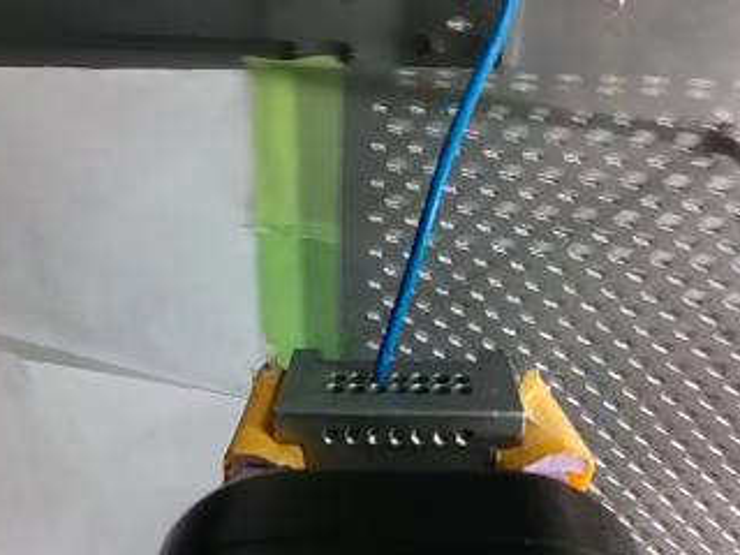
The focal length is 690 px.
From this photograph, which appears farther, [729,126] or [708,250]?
[708,250]

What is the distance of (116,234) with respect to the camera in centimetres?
43.9

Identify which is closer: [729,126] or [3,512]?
[729,126]

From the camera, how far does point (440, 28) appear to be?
0.339 metres

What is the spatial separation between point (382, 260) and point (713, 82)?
186mm

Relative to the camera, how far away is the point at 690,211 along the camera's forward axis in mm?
344

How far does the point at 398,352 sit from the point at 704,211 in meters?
0.183

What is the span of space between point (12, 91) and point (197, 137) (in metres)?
0.119

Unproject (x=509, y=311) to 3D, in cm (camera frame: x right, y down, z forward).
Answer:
(7.8, 1.9, 38.7)

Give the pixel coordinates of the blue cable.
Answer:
(435, 197)

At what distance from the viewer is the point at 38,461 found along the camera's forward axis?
0.544 meters

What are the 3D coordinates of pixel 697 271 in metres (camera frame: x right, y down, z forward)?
(0.168, -0.003, 0.354)

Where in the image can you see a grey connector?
(398, 389)

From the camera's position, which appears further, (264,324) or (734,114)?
(264,324)

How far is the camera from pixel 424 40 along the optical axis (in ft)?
1.125

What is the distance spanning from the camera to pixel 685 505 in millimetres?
406

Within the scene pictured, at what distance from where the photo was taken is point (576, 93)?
0.337m

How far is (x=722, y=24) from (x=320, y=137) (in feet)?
0.655

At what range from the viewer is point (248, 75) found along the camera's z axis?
377mm
